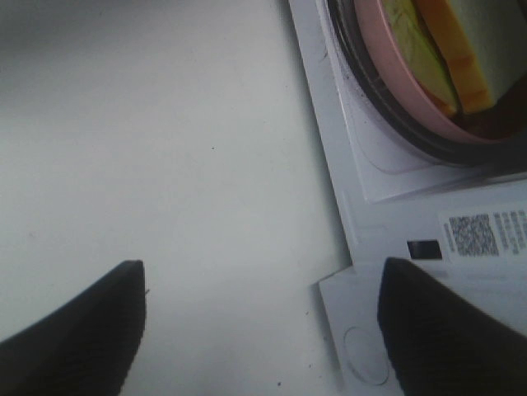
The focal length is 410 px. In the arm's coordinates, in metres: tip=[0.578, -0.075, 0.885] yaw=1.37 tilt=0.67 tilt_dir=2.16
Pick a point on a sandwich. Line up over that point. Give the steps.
Sandwich: at (465, 49)
Going straight down, the gripper lands at: (139, 253)
Error right in the image ≈ 0.189 m
Error up in the image ≈ 0.132 m
Image right, in the arm's axes = (cos(yaw), sin(yaw)) = (cos(1.37), sin(1.37)) = (0.199, 0.980)
Image up, in the arm's axes = (-sin(yaw), cos(yaw)) = (-0.980, 0.199)
Move = error right × image right + error up × image up = 0.189 × (0.199, 0.980) + 0.132 × (-0.980, 0.199) = (-0.092, 0.211) m
New position = tip + move = (0.578, -0.075) + (-0.092, 0.211) = (0.486, 0.136) m
Length of the move = √((-0.092)² + 0.211²) = 0.230 m
Lined up to begin with (within 0.02 m)? 0.230 ≥ 0.02, so no
